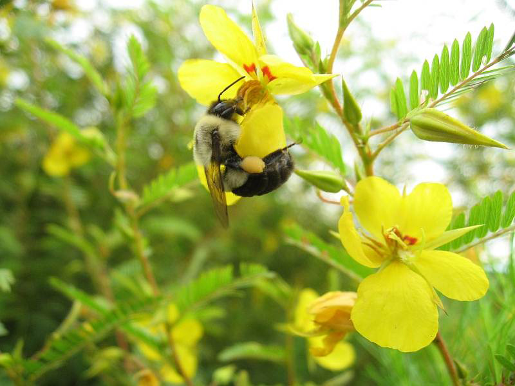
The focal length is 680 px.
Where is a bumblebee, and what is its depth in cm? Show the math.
Pixel: (228, 159)
Edges: (208, 109), (256, 195)
Size in the image = √((256 − 208)² + (195 − 109)²) = 98 px
True size ≈ 1.7 cm
Depth = focal length × true size / size in the image = 680 × 1.7 / 98 = 11.8 cm
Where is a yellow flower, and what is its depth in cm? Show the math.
Pixel: (405, 262)
Edges: (391, 184), (416, 349)
Size in the image = √((416 − 391)² + (349 − 184)²) = 167 px
True size ≈ 2.4 cm
Depth = focal length × true size / size in the image = 680 × 2.4 / 167 = 9.8 cm
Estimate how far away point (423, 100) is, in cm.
10.1
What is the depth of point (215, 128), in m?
0.116
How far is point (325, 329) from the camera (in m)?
0.111
